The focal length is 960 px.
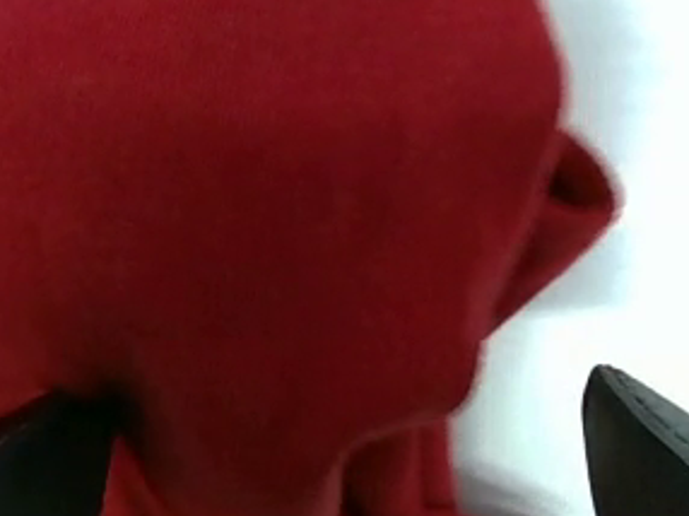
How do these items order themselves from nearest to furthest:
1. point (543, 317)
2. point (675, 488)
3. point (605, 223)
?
point (675, 488) → point (605, 223) → point (543, 317)

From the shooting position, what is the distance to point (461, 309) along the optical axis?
131mm

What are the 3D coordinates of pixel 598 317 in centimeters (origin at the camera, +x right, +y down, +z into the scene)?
(4.7, 1.1, 17.5)

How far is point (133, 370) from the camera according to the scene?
0.133 metres

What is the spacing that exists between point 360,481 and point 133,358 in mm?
50

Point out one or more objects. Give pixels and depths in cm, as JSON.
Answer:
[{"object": "red shirt", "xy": [87, 119], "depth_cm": 12.4}]

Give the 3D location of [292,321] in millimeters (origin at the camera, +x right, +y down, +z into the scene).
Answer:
(-7, 9, 132)

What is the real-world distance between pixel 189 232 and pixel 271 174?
0.013 m

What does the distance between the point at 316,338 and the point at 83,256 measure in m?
0.033

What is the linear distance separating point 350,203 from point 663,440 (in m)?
0.050

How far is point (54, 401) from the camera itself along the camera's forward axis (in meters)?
0.130

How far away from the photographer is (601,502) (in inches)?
5.54

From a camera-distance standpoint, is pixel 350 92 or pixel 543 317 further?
pixel 543 317

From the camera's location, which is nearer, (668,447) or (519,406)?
(668,447)

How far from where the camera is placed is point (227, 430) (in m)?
0.135

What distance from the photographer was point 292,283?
13.0 centimetres

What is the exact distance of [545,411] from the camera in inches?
7.26

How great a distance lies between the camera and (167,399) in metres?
0.134
